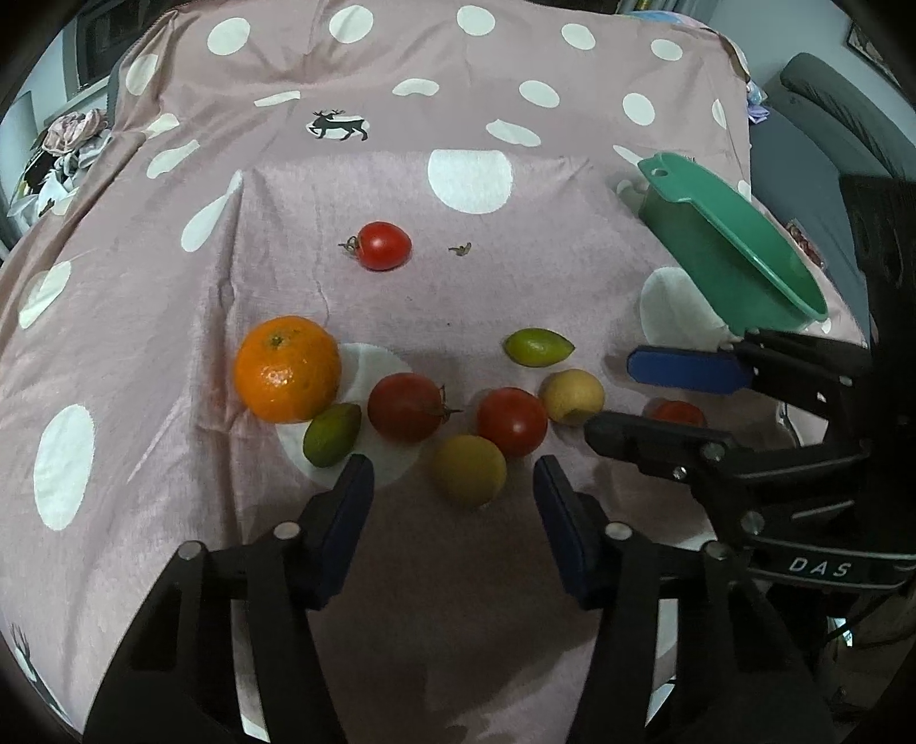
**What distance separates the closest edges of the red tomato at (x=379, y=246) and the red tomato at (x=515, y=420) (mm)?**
93

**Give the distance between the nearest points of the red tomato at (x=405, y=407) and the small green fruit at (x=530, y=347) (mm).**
44

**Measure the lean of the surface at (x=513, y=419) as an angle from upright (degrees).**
78

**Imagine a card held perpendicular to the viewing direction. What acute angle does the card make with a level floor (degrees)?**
33

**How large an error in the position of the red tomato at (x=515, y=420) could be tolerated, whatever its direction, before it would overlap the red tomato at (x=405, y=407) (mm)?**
10

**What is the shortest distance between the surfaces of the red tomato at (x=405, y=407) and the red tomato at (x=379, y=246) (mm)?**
75

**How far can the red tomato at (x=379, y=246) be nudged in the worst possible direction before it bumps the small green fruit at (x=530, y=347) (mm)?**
72

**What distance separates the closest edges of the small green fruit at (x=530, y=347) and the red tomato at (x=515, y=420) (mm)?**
29

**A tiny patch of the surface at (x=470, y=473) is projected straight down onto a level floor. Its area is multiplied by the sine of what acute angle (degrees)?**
75

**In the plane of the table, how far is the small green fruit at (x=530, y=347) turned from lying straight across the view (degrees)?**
2

